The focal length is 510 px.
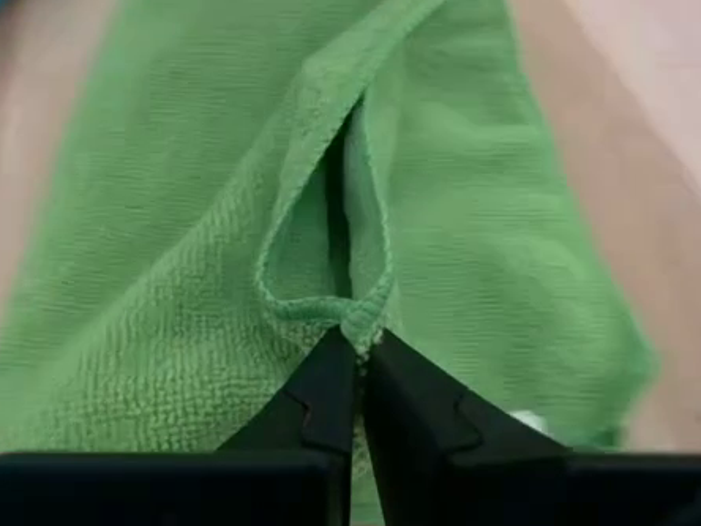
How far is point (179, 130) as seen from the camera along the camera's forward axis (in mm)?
174

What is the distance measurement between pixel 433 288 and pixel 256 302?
4.9 centimetres

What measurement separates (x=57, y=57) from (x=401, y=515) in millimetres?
219

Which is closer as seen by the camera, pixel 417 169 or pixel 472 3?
pixel 417 169

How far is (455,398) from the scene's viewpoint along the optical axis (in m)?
0.073

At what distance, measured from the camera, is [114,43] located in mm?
197

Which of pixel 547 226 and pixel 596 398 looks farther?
pixel 547 226

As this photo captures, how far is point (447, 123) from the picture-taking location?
6.74 inches

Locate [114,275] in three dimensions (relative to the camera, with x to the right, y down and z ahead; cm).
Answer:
(-7.1, 0.4, 14.8)

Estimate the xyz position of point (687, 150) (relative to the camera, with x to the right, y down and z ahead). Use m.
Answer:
(0.114, -0.038, 0.183)

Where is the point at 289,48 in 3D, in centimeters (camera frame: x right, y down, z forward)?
(-2.3, -8.0, 18.9)

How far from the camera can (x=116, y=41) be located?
198mm

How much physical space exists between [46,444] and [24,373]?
1.16 inches

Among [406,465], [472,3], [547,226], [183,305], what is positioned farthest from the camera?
[472,3]

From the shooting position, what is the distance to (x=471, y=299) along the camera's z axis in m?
0.143

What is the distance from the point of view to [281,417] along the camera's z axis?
0.216ft

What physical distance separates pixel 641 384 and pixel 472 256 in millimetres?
53

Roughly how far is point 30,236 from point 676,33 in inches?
10.02

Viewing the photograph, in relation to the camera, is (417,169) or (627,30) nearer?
(417,169)

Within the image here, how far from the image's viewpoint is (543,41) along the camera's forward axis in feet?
0.689

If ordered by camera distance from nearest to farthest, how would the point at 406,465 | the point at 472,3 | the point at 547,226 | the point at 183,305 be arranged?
the point at 406,465
the point at 183,305
the point at 547,226
the point at 472,3

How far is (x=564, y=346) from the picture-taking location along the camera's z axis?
0.447 ft
